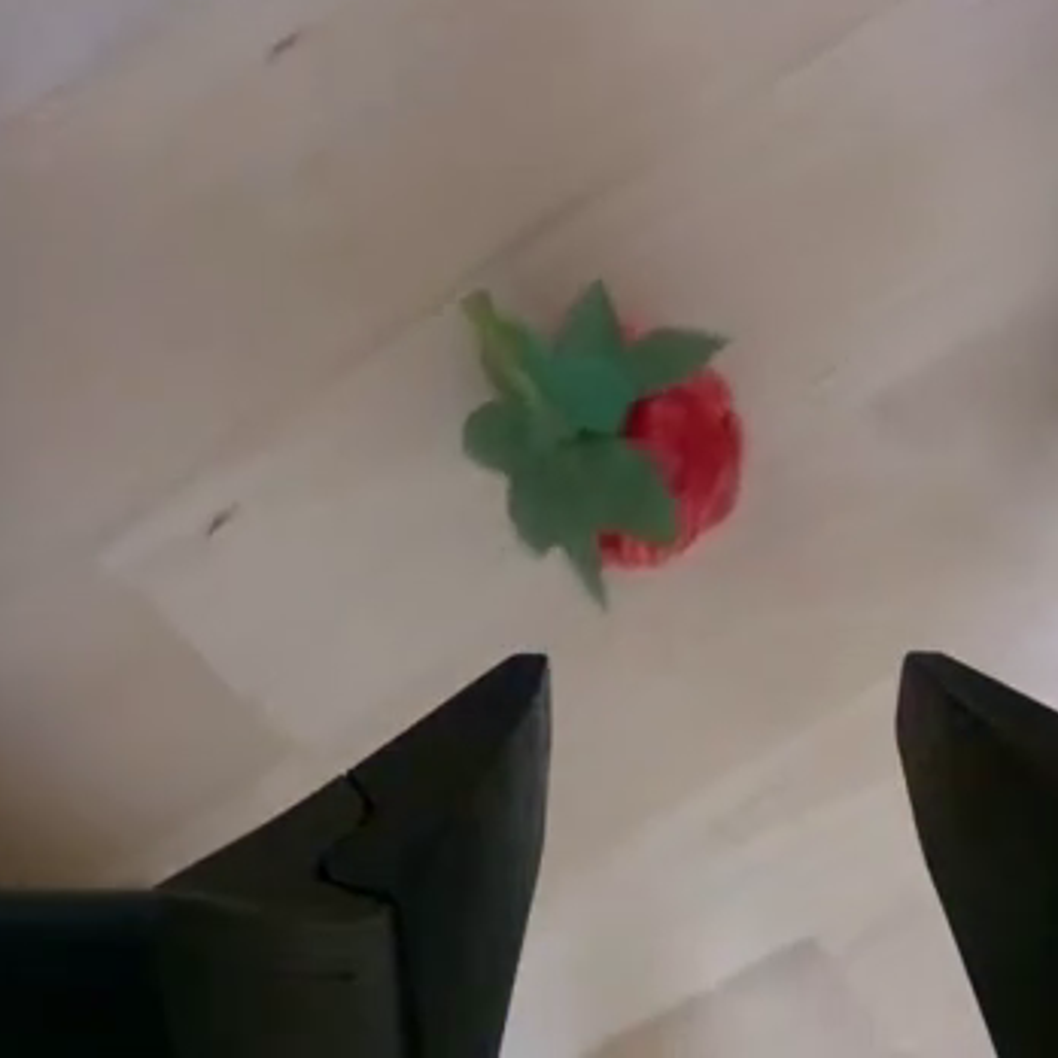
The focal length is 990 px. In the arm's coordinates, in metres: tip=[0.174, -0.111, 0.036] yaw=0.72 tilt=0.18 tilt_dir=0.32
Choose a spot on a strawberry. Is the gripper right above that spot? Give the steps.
Strawberry: at (633, 463)
Spot straight below the gripper: (624, 519)
Error right in the picture ≈ -0.005 m
Error up in the picture ≈ 0.022 m
Picture right, in the arm's axes = (cos(yaw), sin(yaw)) = (cos(0.72), sin(0.72)) = (0.752, 0.659)
Picture up, in the arm's axes = (-sin(yaw), cos(yaw)) = (-0.659, 0.752)
Move = error right × picture right + error up × picture up = -0.005 × (0.752, 0.659) + 0.022 × (-0.659, 0.752) = (-0.018, 0.013) m
New position = tip + move = (0.174, -0.111) + (-0.018, 0.013) = (0.156, -0.098) m
Length of the move = √((-0.018)² + 0.013²) = 0.022 m
Lined up (within 0.02 m)? 0.022 ≥ 0.02, so no
